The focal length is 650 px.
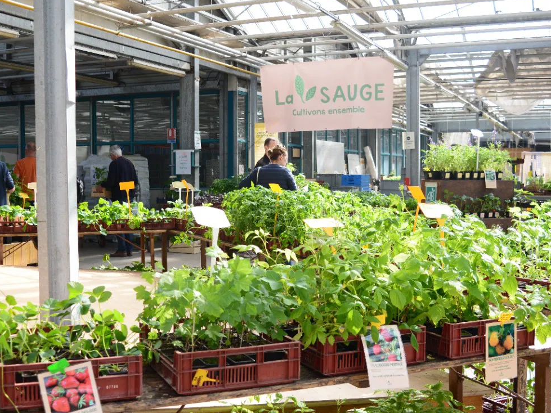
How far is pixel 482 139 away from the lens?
30097 mm

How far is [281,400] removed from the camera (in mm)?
2493

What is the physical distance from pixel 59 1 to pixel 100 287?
3.32 feet

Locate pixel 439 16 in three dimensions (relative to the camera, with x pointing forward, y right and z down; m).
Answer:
(9.76, 2.43, -2.82)

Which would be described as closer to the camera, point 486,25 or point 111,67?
point 486,25

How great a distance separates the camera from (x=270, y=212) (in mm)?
3879

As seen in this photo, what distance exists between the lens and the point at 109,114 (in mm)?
14155

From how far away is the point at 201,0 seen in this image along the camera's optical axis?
1065 centimetres

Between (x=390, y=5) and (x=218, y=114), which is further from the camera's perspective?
(x=218, y=114)

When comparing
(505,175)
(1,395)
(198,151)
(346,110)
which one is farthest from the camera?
(198,151)

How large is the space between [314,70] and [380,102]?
72 cm

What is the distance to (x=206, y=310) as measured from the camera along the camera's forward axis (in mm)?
1732

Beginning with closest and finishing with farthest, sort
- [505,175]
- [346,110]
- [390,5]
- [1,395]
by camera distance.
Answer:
[1,395], [346,110], [390,5], [505,175]

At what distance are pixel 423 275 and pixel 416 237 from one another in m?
0.43

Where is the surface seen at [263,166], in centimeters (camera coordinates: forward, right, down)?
(533, -10, -32)

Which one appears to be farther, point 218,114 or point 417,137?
point 218,114

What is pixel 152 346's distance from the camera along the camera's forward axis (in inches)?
75.4

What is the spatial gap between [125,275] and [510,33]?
839 cm

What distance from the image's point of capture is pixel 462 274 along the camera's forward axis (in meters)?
2.12

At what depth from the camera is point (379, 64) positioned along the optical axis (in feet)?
19.9

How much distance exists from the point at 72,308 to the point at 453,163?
20.6ft

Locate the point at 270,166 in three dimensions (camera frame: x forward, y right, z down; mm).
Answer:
(5280, -37, -325)

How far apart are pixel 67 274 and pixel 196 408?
78cm
